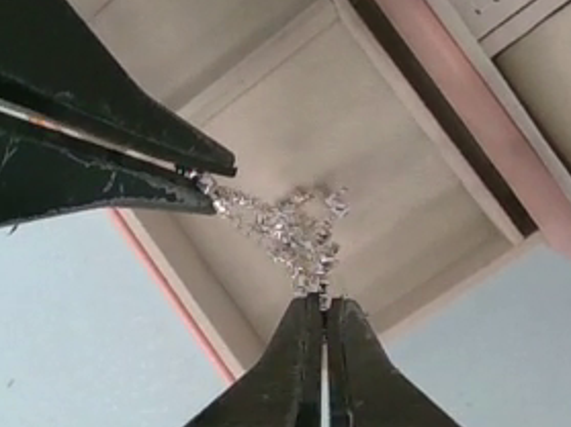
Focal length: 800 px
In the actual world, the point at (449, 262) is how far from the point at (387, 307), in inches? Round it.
roughly 1in
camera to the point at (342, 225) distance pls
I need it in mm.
That's 238mm.
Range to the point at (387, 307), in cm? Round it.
24cm, roughly.
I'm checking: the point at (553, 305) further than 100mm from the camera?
Yes.
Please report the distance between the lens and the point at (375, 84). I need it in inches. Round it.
Approximately 9in.
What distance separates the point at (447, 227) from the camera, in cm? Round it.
I'd say 23cm.
